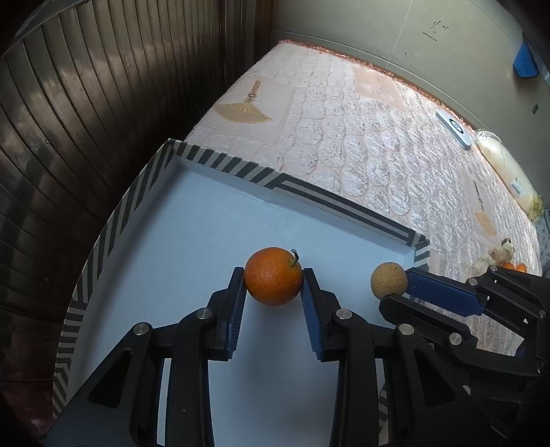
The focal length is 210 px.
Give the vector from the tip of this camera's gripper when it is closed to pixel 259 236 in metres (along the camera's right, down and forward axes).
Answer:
(-0.009, -0.026, 0.029)

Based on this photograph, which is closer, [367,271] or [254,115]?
[367,271]

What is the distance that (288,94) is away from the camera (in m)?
0.249

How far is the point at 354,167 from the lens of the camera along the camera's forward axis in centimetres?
20.2

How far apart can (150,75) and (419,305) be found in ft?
1.269

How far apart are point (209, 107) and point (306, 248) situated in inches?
17.42

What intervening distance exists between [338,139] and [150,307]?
244mm

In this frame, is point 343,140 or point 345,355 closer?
point 345,355

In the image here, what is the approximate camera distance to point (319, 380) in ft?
0.387

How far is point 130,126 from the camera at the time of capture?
229 millimetres

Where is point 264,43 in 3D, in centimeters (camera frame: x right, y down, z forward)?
(-2.3, -53.4, 45.5)

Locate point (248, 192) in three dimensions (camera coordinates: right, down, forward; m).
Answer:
(-0.019, -0.026, 0.171)

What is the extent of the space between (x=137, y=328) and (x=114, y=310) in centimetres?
9.5

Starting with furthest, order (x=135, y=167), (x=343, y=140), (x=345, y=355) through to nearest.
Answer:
(x=135, y=167) > (x=343, y=140) > (x=345, y=355)

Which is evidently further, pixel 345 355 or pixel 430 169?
pixel 430 169

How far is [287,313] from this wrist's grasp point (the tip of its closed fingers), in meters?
0.030

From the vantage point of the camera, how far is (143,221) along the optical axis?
151 millimetres

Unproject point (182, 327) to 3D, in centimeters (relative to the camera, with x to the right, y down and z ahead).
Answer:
(-3.4, 3.9, 6.9)

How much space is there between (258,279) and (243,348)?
63 millimetres

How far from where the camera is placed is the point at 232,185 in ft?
0.566

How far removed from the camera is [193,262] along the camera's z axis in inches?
5.77

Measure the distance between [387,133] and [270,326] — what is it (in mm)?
267

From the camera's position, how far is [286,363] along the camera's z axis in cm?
12.3

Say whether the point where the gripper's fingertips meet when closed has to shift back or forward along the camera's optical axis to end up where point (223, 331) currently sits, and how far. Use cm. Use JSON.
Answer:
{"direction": "back", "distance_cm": 5.8}

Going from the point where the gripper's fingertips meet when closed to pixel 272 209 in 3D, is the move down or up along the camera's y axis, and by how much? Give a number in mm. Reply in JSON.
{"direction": "up", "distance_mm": 47}

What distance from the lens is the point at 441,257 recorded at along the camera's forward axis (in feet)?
0.550

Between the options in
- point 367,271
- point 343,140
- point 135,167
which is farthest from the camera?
point 135,167
